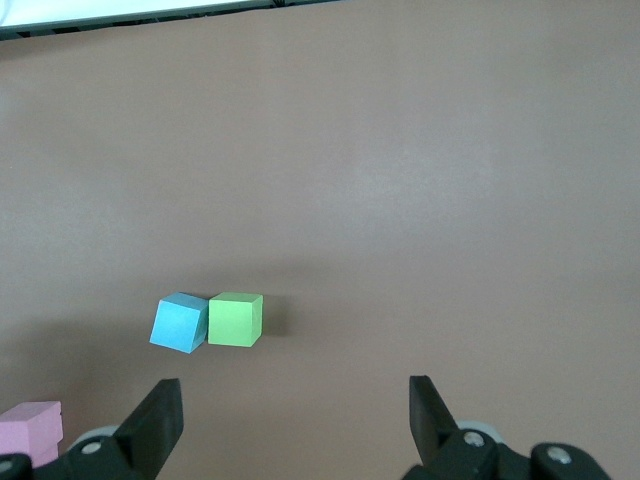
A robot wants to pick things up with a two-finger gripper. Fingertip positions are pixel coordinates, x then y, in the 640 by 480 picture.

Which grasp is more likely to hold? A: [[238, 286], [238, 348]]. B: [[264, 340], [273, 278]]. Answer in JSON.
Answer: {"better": "A", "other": "slips"}

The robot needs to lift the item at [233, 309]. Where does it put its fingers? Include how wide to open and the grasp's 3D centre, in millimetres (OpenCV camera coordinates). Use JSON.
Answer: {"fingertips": [[234, 348], [236, 286]], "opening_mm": 89, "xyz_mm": [-122, 107, 545]}

